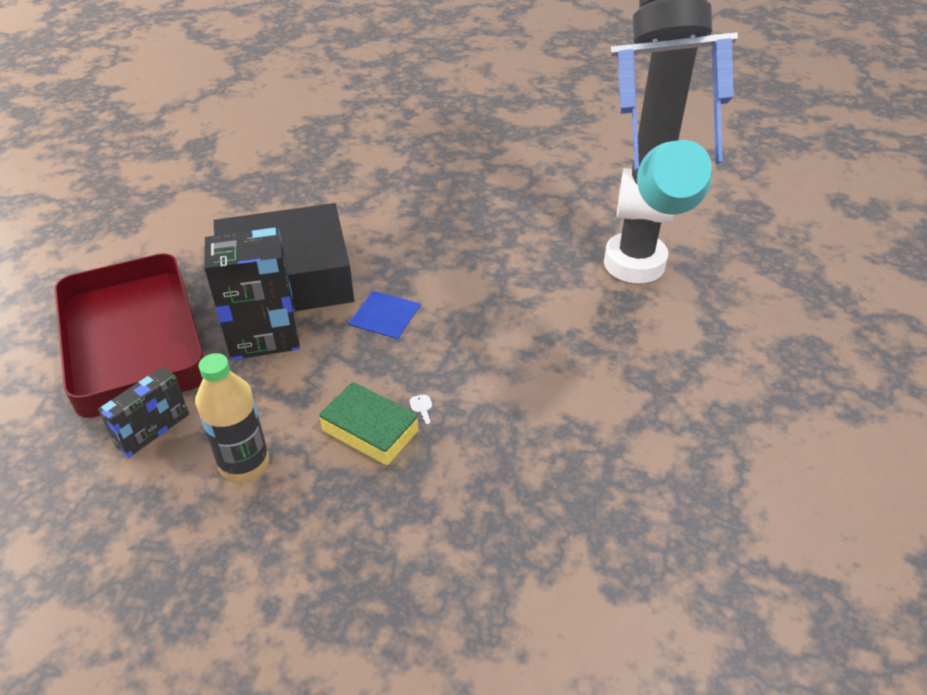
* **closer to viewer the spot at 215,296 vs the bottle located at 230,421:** the bottle located at 230,421
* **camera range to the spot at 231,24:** 191.5 cm
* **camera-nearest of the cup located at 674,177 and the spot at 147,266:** the cup located at 674,177
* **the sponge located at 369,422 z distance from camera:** 98.3 cm
